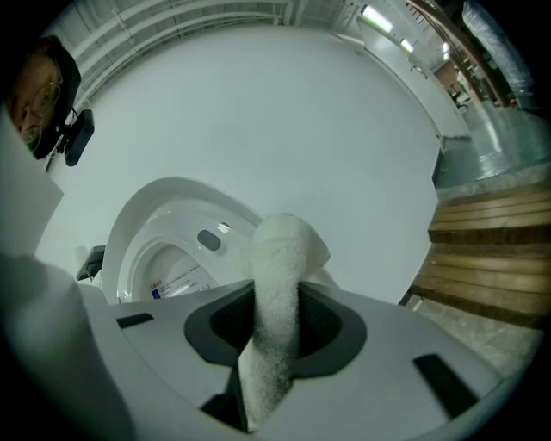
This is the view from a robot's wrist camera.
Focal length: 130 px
Need to know the nearer one: the seat @ x=164, y=245 or the cloth @ x=277, y=293. Use a full sentence.
Comparing the seat @ x=164, y=245 and the cloth @ x=277, y=293, the smaller distance from the camera belongs to the cloth.
Need to know the nearer one: point x=392, y=155 or point x=293, y=322. Use a full sentence.
Comparing point x=392, y=155 and point x=293, y=322, the smaller distance from the camera belongs to point x=293, y=322.
Need to know the nearer one: point x=214, y=195 or point x=311, y=215. Use a full sentence.
Comparing point x=214, y=195 and point x=311, y=215, the smaller distance from the camera belongs to point x=214, y=195.
